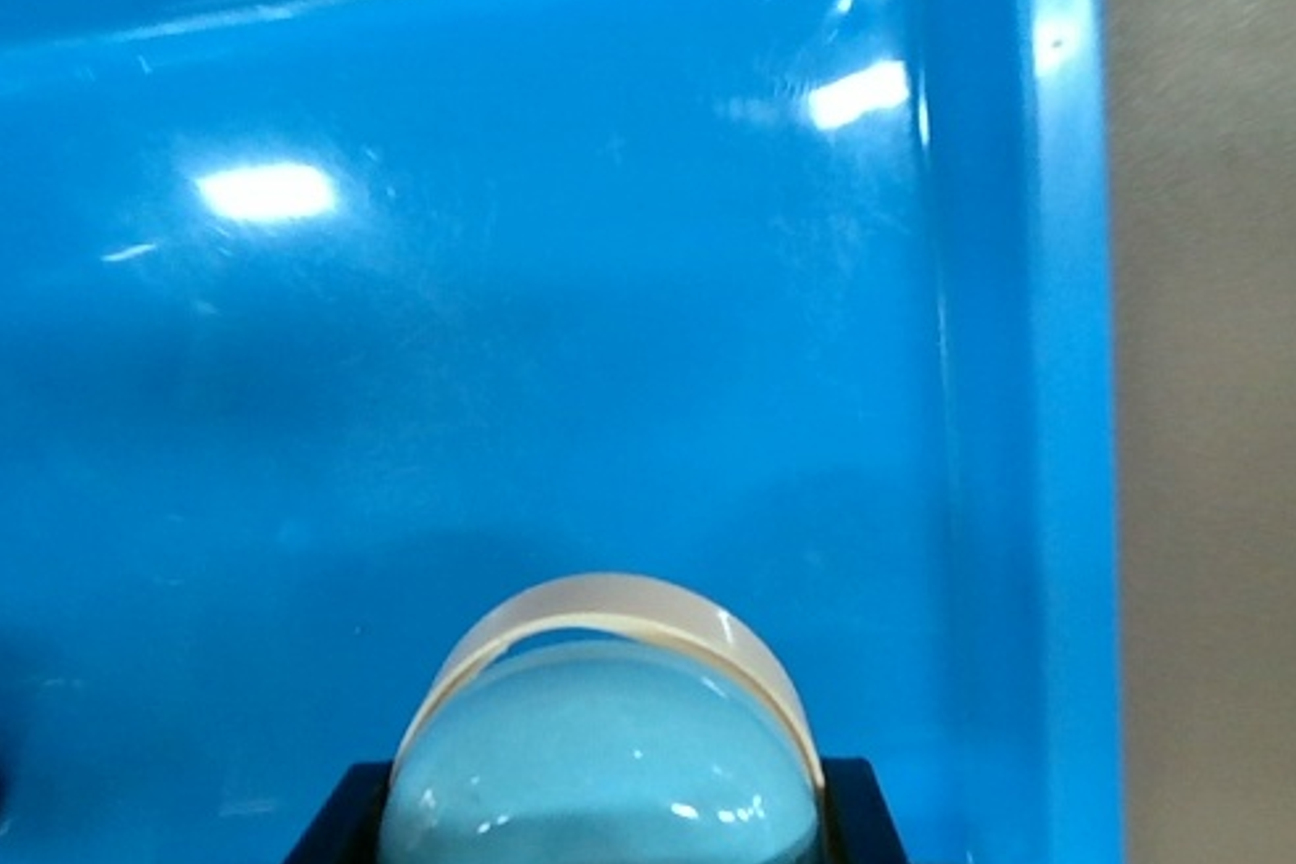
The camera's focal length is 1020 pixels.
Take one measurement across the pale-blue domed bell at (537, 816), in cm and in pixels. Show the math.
Real size ≈ 5.6 cm
Edges: (383, 816), (823, 816)
Apparent size = 823 − 383 = 440 px
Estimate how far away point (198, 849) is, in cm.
24.8
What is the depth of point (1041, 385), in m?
0.180
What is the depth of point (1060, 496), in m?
0.184
